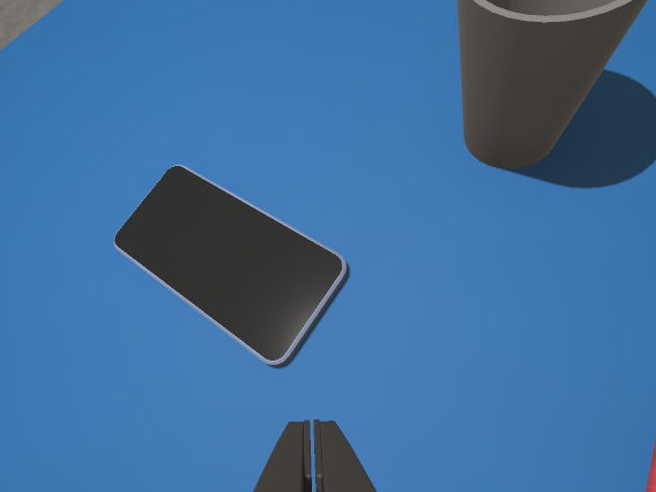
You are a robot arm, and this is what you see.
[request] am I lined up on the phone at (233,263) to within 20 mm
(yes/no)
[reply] no
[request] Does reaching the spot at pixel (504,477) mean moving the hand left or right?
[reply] The spot at pixel (504,477) lies to the gripper's right.
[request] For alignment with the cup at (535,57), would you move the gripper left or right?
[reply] Horizontally, the cup at (535,57) is offset from the gripper to the right.
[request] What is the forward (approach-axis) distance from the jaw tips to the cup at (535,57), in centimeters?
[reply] The along-axis distance from the fingertips to the cup at (535,57) works out to 6.6 cm.
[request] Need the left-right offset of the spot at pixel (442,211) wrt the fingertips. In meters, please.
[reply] Measured left/right from the fingertips, the spot at pixel (442,211) sits 0.078 m to the right.
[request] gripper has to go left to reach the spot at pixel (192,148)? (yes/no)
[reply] yes
